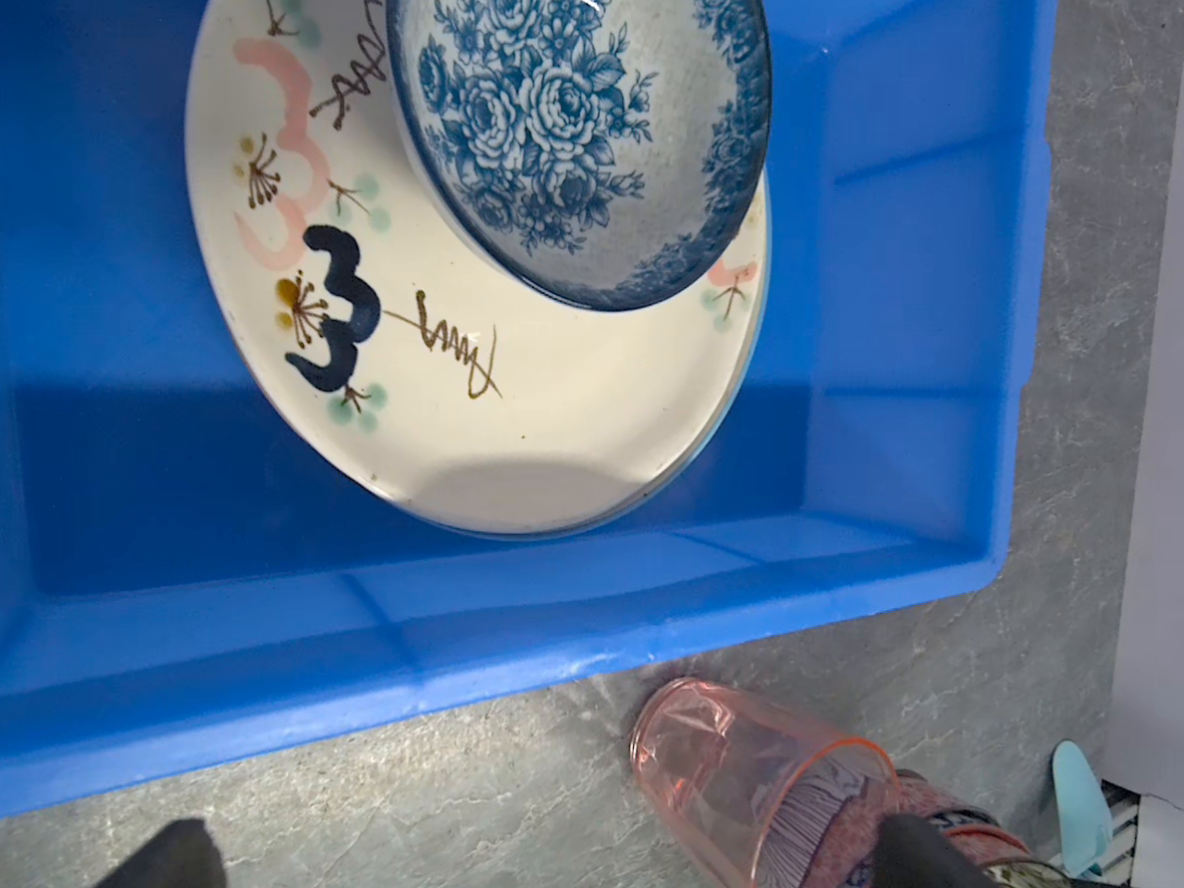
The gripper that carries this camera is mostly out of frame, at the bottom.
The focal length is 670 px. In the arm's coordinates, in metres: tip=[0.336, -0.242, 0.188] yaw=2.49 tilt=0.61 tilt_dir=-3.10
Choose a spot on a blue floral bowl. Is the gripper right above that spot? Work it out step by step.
Blue floral bowl: pixel (577, 97)
Spot straight below the gripper: (369, 674)
Offset right in the image ≈ 0.082 m
Offset up in the image ≈ 0.155 m
Image right, in the arm's axes = (cos(yaw), sin(yaw)) = (cos(2.49), sin(2.49)) = (-0.795, 0.606)
Image up, in the arm's axes = (-sin(yaw), cos(yaw)) = (-0.606, -0.795)
Move = offset right * image right + offset up * image up = 0.082 * (-0.795, 0.606) + 0.155 * (-0.606, -0.795) = (-0.159, -0.074) m
Target = tip + move = (0.336, -0.242) + (-0.159, -0.074) = (0.177, -0.316) m
Distance to move = sqrt((-0.159)^2 + (-0.074)^2) = 0.175 m
Lined up (within 0.02 m)? 0.175 >= 0.02, so no
